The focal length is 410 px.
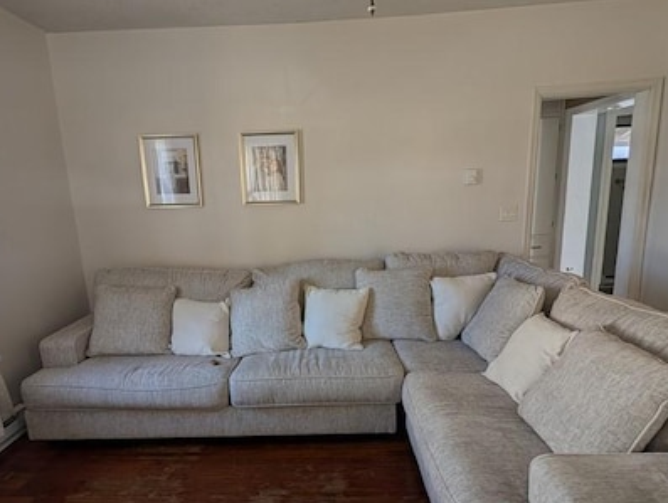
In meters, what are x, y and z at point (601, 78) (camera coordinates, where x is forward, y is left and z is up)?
(2.97, -1.82, 1.18)

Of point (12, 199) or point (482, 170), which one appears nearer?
point (12, 199)

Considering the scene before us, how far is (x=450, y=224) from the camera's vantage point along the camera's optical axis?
3.15m

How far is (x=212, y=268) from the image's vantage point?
3.06m

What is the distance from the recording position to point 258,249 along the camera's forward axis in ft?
10.3

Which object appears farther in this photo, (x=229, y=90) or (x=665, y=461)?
(x=229, y=90)

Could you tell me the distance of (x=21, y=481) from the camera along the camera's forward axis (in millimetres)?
1970

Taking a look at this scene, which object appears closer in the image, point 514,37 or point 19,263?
point 19,263

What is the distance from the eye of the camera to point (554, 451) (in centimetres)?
148

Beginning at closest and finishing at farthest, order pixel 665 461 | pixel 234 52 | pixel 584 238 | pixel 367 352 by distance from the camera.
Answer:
1. pixel 665 461
2. pixel 367 352
3. pixel 234 52
4. pixel 584 238

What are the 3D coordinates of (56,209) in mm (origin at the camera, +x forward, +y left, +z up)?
(2837, 2032, 298)

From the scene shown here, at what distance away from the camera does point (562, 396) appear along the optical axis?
1550 mm

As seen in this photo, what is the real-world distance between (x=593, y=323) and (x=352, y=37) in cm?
234

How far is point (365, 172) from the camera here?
10.1 ft

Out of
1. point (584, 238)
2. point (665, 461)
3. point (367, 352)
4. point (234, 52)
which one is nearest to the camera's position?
point (665, 461)

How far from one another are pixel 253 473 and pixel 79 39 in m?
3.13

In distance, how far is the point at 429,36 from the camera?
2943 mm

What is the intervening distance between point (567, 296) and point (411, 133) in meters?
1.56

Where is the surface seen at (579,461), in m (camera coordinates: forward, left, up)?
(1.25, -0.73, -0.64)

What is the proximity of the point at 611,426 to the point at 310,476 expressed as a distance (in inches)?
52.8

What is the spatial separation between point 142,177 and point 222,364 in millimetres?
1603

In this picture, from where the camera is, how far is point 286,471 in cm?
204

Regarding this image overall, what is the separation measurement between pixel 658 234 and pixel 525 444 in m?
2.28
